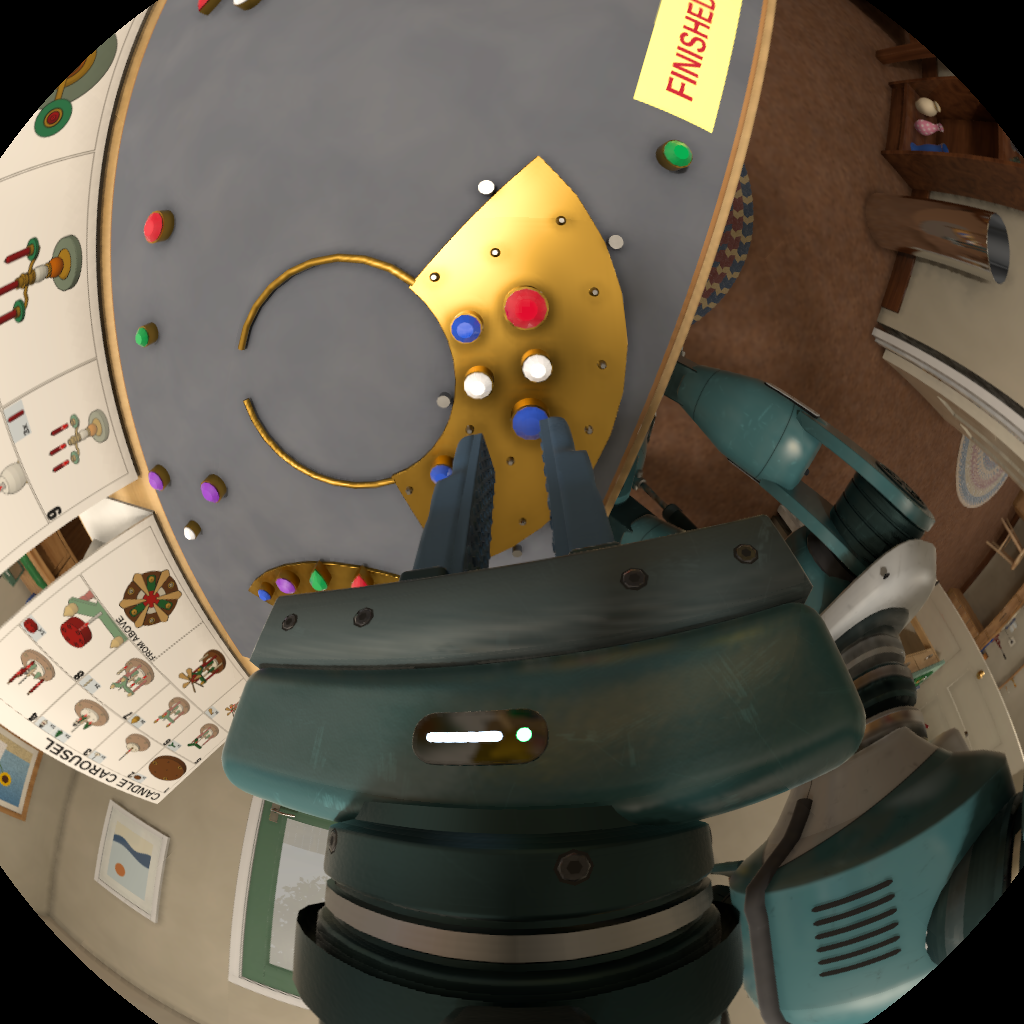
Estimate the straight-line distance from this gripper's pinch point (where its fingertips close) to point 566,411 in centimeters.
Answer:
3.6

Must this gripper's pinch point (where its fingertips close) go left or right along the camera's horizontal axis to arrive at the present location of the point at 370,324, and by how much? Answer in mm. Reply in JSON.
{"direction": "left", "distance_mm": 64}

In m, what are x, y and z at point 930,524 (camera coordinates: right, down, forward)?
(0.433, 0.013, 0.212)

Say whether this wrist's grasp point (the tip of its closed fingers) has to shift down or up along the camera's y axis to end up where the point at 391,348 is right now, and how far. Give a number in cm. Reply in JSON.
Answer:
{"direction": "up", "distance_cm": 4.7}

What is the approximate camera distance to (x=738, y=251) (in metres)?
0.708

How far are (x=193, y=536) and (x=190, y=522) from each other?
0.44 inches

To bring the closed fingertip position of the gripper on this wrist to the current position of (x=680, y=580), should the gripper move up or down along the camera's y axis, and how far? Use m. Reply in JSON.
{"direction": "down", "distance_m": 0.037}

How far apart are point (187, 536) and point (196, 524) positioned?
1.2 cm

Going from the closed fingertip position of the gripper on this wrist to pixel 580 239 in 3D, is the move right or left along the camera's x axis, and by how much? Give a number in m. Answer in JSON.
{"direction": "right", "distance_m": 0.025}

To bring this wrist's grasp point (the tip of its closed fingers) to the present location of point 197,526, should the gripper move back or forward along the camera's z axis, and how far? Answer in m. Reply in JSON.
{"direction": "forward", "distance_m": 0.067}

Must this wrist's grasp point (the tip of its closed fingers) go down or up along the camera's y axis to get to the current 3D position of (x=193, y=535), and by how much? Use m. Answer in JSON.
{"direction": "down", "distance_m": 0.044}

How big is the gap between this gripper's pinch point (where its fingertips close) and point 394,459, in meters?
0.074

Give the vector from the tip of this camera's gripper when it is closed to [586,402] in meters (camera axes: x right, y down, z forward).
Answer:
(0.033, -0.024, 0.015)

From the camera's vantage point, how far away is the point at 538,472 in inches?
7.49

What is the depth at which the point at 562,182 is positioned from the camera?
104 millimetres

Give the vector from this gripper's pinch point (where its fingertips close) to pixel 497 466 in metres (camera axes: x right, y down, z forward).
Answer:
(-0.009, 0.003, 0.038)

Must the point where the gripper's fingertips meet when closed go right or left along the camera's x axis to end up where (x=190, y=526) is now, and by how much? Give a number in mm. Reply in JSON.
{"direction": "left", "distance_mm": 246}

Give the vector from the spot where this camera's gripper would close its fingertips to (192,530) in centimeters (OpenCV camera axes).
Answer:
(-24.4, 4.0, 6.2)

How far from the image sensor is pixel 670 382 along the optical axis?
1.464 ft
